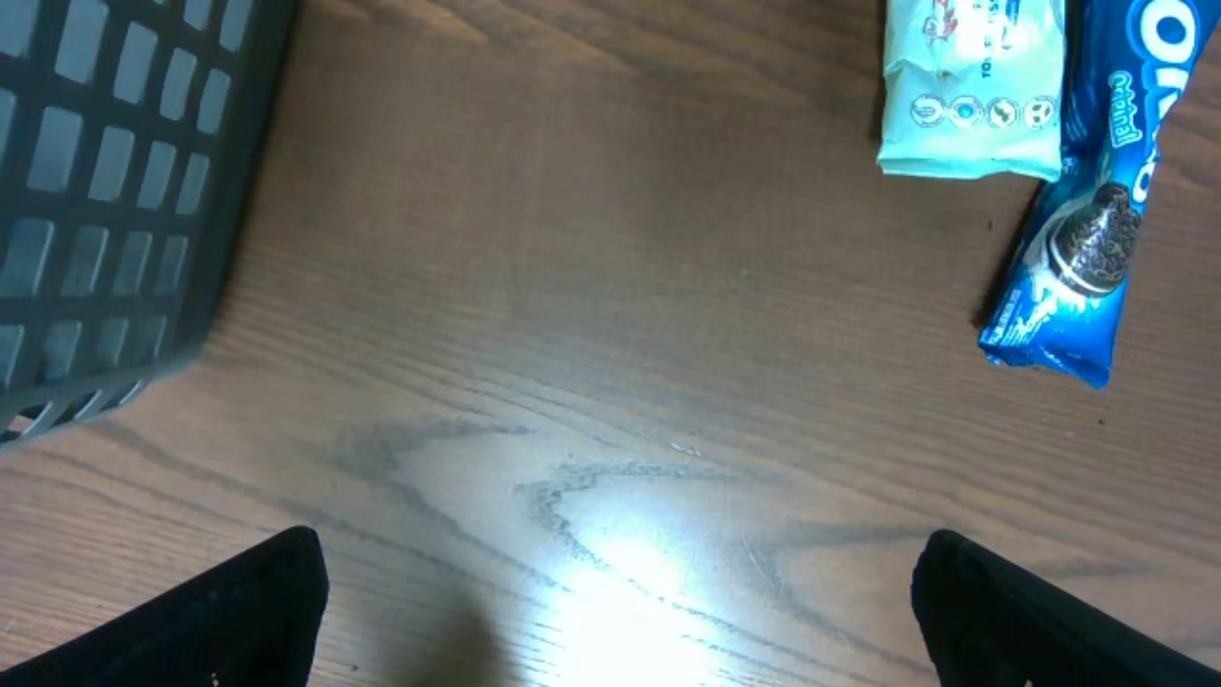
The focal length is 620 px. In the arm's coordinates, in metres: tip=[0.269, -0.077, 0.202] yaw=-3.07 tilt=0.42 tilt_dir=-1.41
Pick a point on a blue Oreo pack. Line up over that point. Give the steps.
Blue Oreo pack: pixel (1141, 37)
Going straight down, the gripper lands at: (628, 396)
Gap right in the image ≈ 0.203 m
Gap up in the image ≈ 0.151 m
Image right, in the arm's axes = (cos(yaw), sin(yaw)) = (cos(-3.07), sin(-3.07)) = (-0.997, -0.072)
Image up, in the arm's axes = (-sin(yaw), cos(yaw)) = (0.072, -0.997)
Move = gap right × image right + gap up × image up = 0.203 × (-0.997, -0.072) + 0.151 × (0.072, -0.997) = (-0.192, -0.165) m
Target = tip + move = (0.269, -0.077) + (-0.192, -0.165) = (0.077, -0.242) m
Length of the move = √((-0.192)² + (-0.165)²) = 0.253 m
Lined up before the move (within 0.02 m)? 0.253 ≥ 0.02, so no
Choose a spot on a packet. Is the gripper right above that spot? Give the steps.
Packet: pixel (973, 73)
Going straight down, the gripper lands at: (628, 396)
Gap right in the image ≈ 0.146 m
Gap up in the image ≈ 0.143 m
Image right, in the arm's axes = (cos(yaw), sin(yaw)) = (cos(-3.07), sin(-3.07)) = (-0.997, -0.072)
Image up, in the arm's axes = (-sin(yaw), cos(yaw)) = (0.072, -0.997)
Move = gap right × image right + gap up × image up = 0.146 × (-0.997, -0.072) + 0.143 × (0.072, -0.997) = (-0.135, -0.153) m
Target = tip + move = (0.269, -0.077) + (-0.135, -0.153) = (0.134, -0.230) m
Length of the move = √((-0.135)² + (-0.153)²) = 0.204 m
Lined up (within 0.02 m)? 0.204 ≥ 0.02, so no
